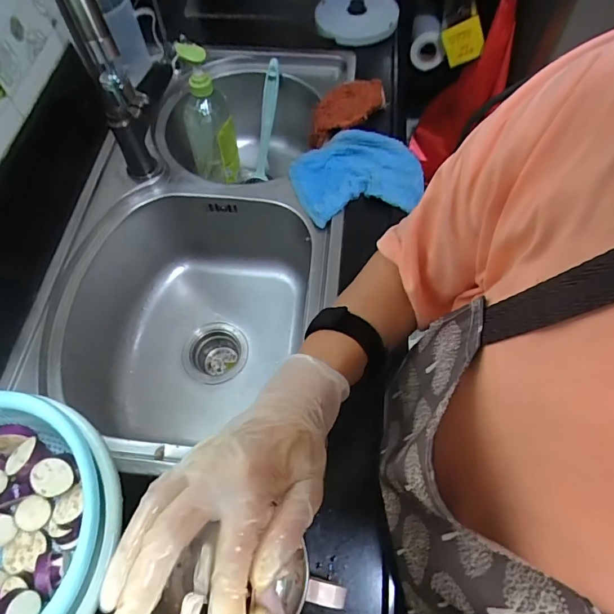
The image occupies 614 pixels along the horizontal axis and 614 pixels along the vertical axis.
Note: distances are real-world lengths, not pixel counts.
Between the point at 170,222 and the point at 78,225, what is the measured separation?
136mm

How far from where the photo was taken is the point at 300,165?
69.1 cm

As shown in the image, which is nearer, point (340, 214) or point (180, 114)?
point (340, 214)

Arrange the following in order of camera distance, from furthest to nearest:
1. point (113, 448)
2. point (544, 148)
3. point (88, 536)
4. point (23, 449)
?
1. point (113, 448)
2. point (23, 449)
3. point (88, 536)
4. point (544, 148)

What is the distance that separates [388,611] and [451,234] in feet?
1.19

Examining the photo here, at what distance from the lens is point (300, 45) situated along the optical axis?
843 mm

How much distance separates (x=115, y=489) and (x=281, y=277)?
46.7cm

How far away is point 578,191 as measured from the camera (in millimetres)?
218

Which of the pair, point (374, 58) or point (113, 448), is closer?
point (113, 448)

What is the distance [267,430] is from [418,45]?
1.08m

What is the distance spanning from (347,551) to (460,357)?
0.934ft

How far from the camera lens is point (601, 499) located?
0.20m

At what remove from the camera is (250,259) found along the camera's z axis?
2.606 ft

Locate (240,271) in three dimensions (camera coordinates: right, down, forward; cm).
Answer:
(-11.9, -6.3, 81.5)

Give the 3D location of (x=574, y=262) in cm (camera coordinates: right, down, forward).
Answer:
(13.2, -2.2, 22.3)

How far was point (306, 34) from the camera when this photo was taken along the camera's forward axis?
82.6cm

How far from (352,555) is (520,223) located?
0.36 metres

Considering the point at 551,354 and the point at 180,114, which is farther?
the point at 180,114

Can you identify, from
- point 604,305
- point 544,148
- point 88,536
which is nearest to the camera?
point 604,305

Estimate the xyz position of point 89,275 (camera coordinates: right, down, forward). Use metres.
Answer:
(-0.347, -0.051, 0.721)

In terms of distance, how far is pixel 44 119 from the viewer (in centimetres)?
72.4

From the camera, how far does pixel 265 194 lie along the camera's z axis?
0.69 m

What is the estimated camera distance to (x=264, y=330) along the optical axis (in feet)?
2.61
